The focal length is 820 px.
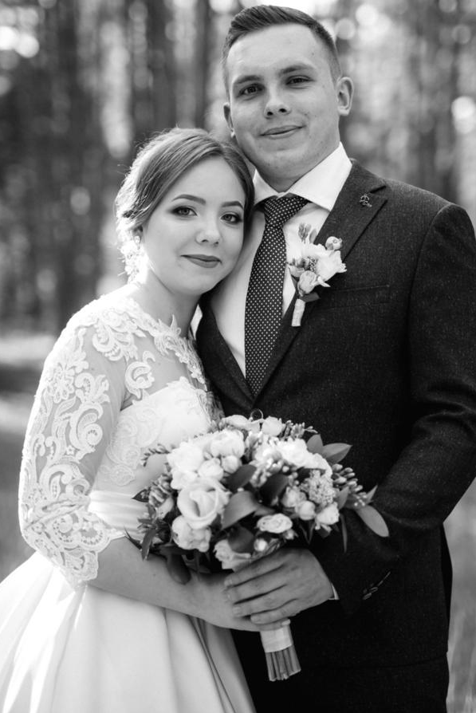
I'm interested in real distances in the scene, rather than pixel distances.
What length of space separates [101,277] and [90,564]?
17000mm

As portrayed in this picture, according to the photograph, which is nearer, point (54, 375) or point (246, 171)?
point (54, 375)

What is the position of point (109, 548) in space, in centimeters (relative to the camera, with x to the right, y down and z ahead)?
(-41, 61, 262)

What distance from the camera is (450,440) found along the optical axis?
259 cm

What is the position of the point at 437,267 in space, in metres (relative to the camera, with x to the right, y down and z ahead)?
(0.66, -0.29, 2.69)

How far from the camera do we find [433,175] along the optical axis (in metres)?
15.6

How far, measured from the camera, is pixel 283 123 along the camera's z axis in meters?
3.08

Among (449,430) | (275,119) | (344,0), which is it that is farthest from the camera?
(344,0)

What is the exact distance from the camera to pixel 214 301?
10.6 feet

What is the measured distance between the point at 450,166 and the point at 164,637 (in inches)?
582

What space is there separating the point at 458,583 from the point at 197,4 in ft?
29.0

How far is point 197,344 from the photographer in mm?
3276

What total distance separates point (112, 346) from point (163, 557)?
0.72m

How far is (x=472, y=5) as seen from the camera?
14967 millimetres

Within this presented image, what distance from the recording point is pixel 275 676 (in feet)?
8.32

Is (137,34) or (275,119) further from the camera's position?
(137,34)

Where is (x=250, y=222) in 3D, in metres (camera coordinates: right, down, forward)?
(0.05, -0.53, 3.28)

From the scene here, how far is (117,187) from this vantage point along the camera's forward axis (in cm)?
2351

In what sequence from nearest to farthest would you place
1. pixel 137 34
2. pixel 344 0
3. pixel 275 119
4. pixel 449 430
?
1. pixel 449 430
2. pixel 275 119
3. pixel 344 0
4. pixel 137 34

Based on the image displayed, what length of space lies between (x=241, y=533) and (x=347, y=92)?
6.54ft

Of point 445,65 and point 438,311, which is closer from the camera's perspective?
point 438,311

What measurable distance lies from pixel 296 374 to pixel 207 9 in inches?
376

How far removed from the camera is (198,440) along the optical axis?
244 centimetres
